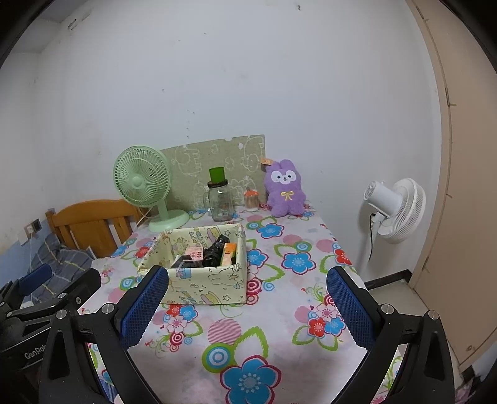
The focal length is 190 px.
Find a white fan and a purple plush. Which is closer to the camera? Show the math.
White fan: pixel (401, 205), depth: about 57.3 cm
Purple plush: pixel (282, 181), depth: about 65.9 cm
Depths: 57.3 < 65.9
Closer: white fan
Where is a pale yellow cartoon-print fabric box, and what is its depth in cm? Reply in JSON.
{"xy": [213, 285], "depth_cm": 30.9}
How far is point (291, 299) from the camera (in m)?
0.330
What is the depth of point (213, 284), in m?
0.309
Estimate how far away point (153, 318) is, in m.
0.304
